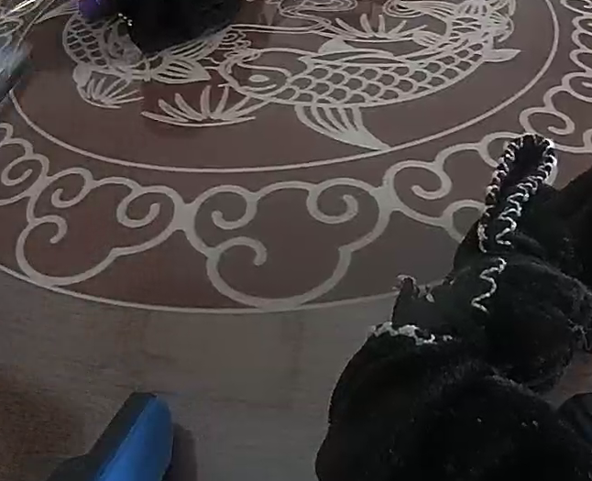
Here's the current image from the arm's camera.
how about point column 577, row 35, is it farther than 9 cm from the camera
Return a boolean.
true
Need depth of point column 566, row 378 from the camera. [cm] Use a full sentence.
Looking through the camera, point column 566, row 378 is about 12 cm away.
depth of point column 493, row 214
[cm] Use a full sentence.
Relative to the camera, point column 493, row 214 sits at a depth of 11 cm.
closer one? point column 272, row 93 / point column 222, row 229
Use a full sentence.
Between point column 272, row 93 and point column 222, row 229, the one that comes first in depth is point column 222, row 229.
